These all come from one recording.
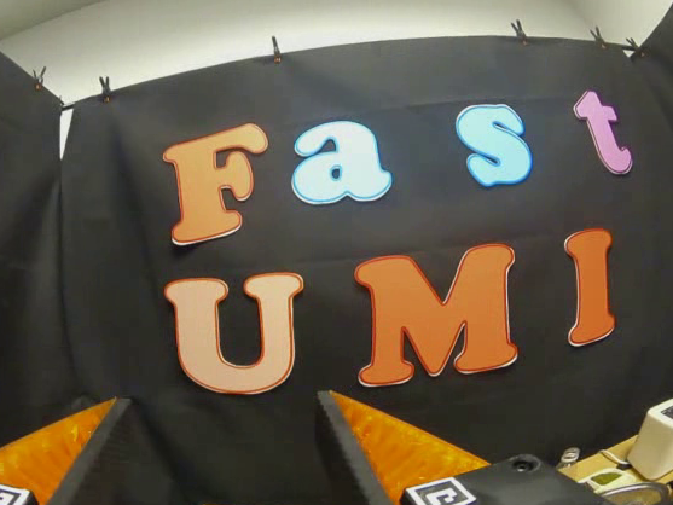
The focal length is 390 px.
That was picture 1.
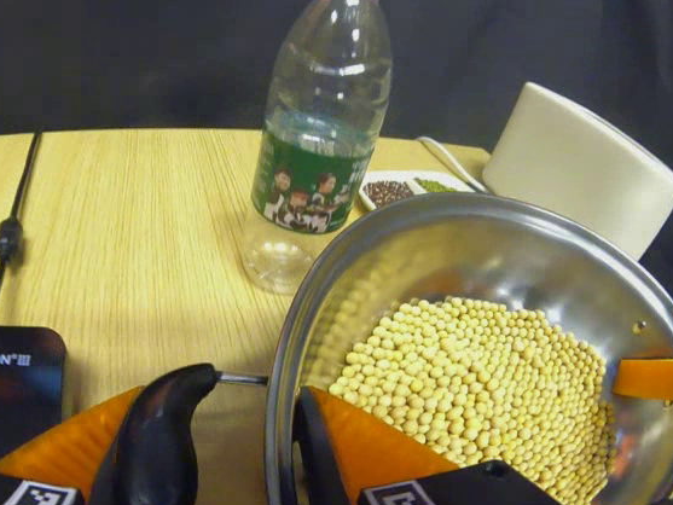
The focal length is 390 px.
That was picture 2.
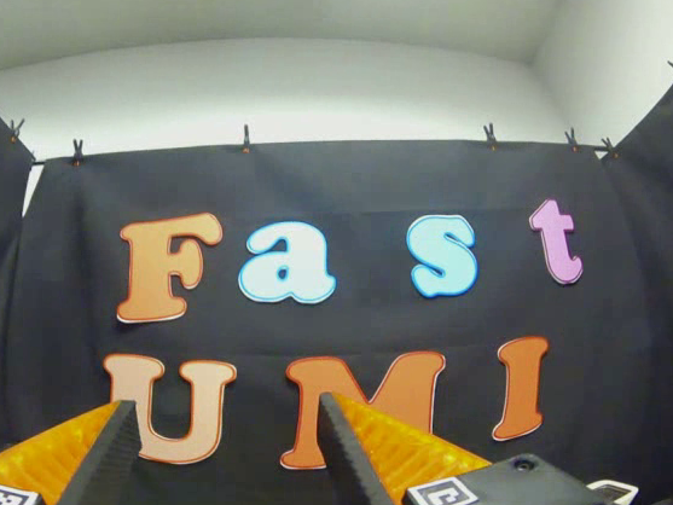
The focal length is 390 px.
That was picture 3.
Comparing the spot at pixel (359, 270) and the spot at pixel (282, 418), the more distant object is the spot at pixel (359, 270).
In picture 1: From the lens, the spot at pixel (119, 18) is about 1.64m away.
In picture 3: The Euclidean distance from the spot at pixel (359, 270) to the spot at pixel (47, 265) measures 0.61m.
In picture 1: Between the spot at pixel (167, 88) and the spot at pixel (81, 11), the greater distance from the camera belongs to the spot at pixel (81, 11).
